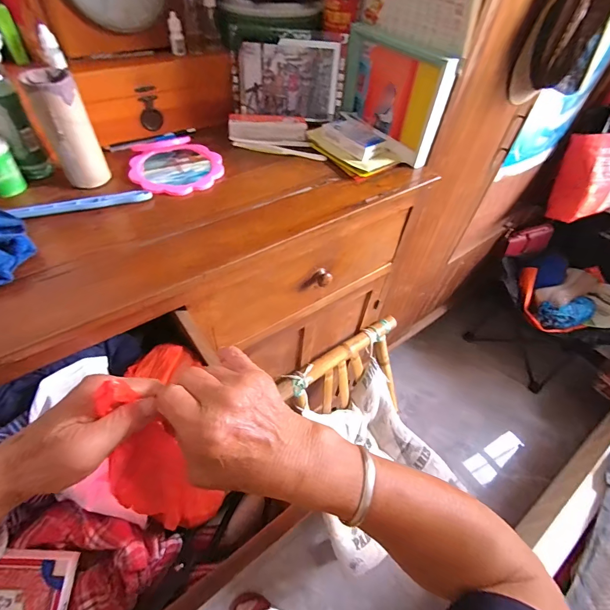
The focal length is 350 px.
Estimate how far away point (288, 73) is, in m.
0.648
